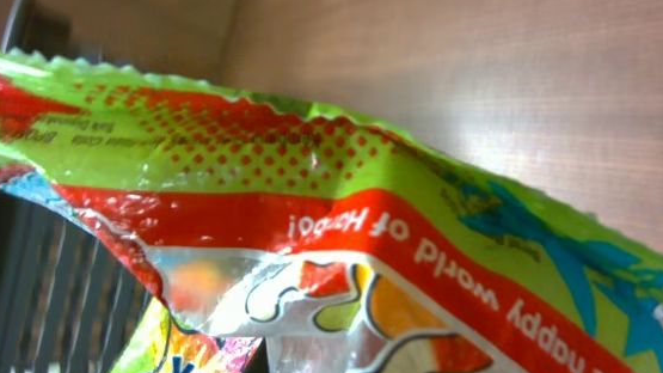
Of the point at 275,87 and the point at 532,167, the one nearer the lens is the point at 532,167.
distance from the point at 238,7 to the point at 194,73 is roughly 14.3 cm
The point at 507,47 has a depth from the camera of 27.6 cm.
